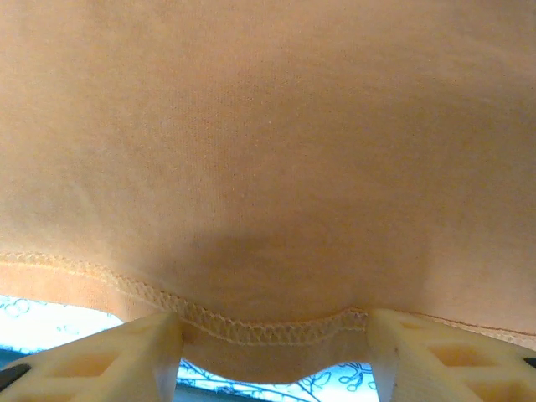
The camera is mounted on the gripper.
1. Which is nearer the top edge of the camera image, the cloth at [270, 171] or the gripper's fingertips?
the cloth at [270, 171]
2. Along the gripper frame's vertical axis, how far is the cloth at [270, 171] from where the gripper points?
up by 3.9 cm
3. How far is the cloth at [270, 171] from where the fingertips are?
around 4.4 cm
